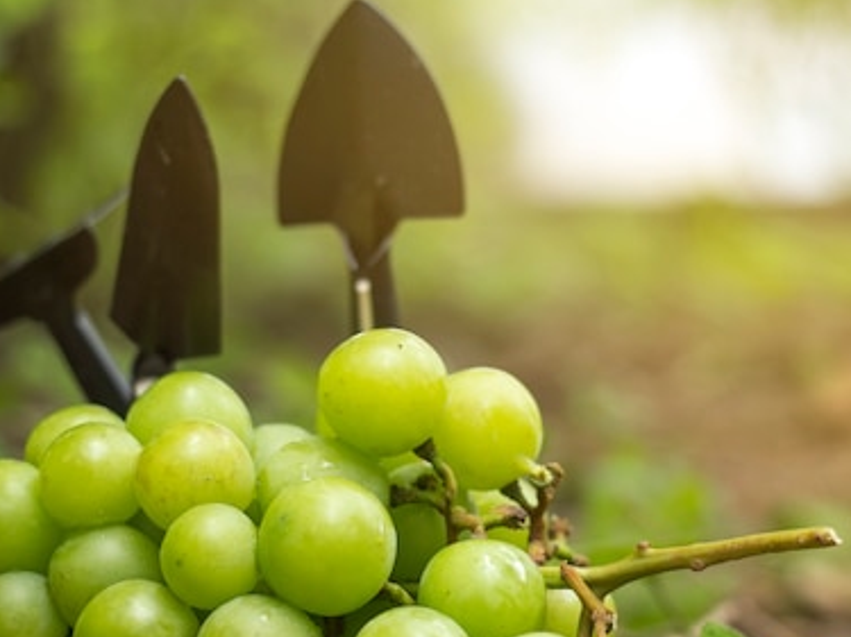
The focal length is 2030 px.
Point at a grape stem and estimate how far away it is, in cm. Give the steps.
Pixel: (691, 556)
Edges: (548, 581), (836, 531)
Apparent size = √((836 - 548)² + (581 - 531)²) = 292 px
True size ≈ 5.1 cm
Depth = focal length × true size / apparent size = 2030 × 5.1 / 292 = 35.5 cm
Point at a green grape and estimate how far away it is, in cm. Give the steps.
Pixel: (325, 547)
Edges: (259, 551), (395, 540)
Apparent size = √((395 - 259)² + (551 - 540)²) = 136 px
True size ≈ 2.3 cm
Depth = focal length × true size / apparent size = 2030 × 2.3 / 136 = 34.3 cm
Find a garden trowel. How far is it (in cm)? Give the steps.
Pixel: (368, 150)
Edges: (361, 1), (373, 325)
Apparent size = √((373 - 361)² + (325 - 1)²) = 324 px
True size ≈ 7.0 cm
Depth = focal length × true size / apparent size = 2030 × 7.0 / 324 = 43.9 cm
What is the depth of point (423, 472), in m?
0.38
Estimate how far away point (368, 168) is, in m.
0.44
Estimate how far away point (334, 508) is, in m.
0.34
